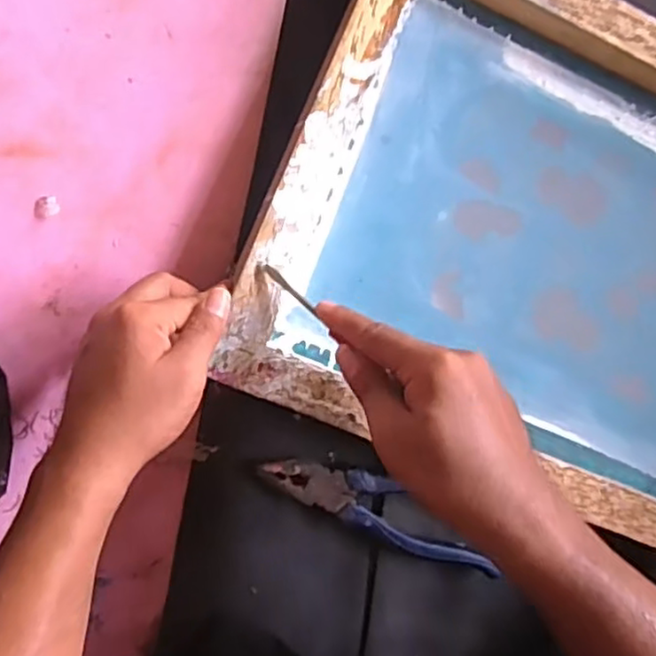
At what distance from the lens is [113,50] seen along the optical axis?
441 mm

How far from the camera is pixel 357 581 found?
531 mm

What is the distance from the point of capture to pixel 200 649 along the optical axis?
1.649ft

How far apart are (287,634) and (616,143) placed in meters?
0.455

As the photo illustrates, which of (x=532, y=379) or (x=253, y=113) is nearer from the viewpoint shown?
(x=253, y=113)

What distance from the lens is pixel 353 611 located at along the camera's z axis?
530mm

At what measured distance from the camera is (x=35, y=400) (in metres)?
0.457

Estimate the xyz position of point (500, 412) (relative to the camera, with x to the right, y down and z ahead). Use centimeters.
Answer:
(9.2, 4.2, 38.8)

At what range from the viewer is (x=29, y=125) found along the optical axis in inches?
17.03

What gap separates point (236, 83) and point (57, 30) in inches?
5.20

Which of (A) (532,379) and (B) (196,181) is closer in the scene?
(B) (196,181)

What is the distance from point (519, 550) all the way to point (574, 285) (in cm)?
26.2

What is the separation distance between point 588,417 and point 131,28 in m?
0.464

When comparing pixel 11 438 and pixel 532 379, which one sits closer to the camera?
pixel 11 438

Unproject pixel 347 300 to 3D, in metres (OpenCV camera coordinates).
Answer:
(0.012, -0.025, 0.509)

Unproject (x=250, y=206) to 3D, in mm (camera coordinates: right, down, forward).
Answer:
(-59, -92, 478)

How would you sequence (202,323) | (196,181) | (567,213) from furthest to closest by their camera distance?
(567,213) → (196,181) → (202,323)

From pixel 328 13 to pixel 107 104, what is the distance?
177 mm

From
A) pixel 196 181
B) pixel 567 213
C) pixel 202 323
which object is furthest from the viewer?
pixel 567 213

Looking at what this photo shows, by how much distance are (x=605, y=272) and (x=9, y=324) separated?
459 mm

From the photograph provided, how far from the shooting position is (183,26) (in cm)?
45.1

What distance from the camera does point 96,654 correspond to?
478mm

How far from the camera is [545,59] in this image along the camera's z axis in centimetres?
52.1
